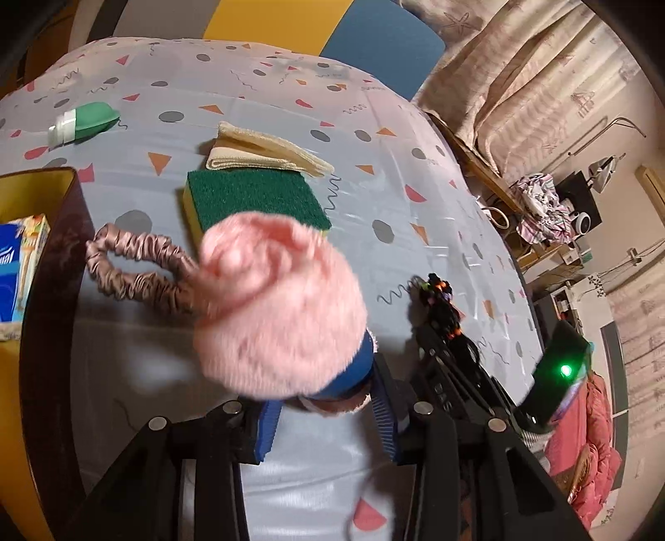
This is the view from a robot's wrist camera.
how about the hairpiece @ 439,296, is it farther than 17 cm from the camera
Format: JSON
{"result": true}
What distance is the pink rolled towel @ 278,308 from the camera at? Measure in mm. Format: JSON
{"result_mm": 61}
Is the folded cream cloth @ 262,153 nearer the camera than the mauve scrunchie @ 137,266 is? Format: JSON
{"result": false}
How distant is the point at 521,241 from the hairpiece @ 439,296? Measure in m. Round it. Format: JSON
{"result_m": 1.94}
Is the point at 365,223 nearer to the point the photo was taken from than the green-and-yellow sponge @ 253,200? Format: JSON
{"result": false}
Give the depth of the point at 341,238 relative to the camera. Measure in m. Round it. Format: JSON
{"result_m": 0.23}
